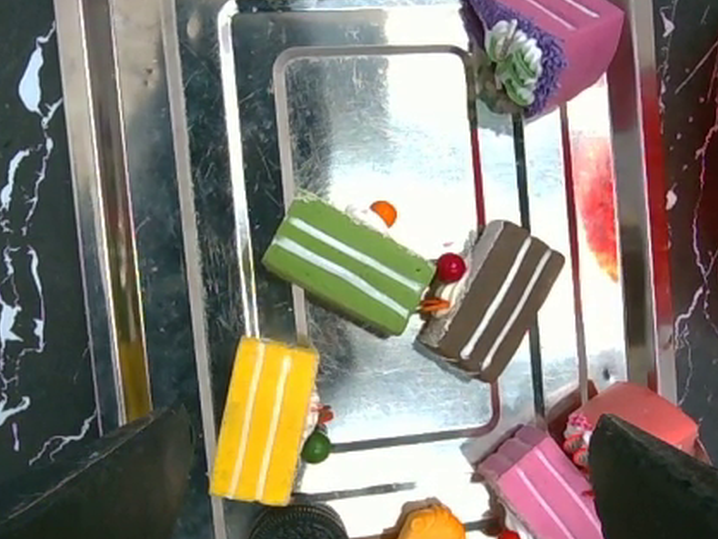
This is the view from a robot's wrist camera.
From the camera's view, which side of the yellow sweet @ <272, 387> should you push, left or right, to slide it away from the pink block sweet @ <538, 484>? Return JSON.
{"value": "right"}
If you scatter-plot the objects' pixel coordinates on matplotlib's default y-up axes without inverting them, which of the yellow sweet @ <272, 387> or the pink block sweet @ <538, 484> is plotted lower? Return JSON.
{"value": "the yellow sweet"}
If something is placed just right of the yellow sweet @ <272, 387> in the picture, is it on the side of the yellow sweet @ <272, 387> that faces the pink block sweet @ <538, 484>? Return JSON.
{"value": "yes"}
